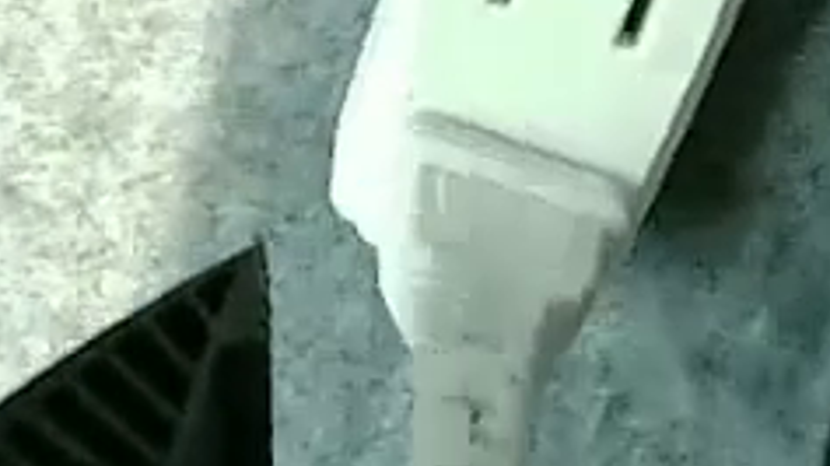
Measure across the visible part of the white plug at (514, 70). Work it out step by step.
Physical span ~ 2.9 cm
Opposite edges: (376, 21), (683, 131)
Apparent span = sqrt((683 - 376)**2 + (131 - 21)**2) = 326 px
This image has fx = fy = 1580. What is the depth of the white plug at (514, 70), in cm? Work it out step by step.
Distance = focal length * physical span / apparent span = 1580 * 2.9 / 326 = 14.1 cm
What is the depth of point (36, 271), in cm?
18.4
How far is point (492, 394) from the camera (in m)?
0.13
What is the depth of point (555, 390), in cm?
17.4
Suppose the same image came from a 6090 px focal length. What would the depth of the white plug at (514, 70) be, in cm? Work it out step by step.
Distance = focal length * physical span / apparent span = 6090 * 2.9 / 326 = 54.2 cm
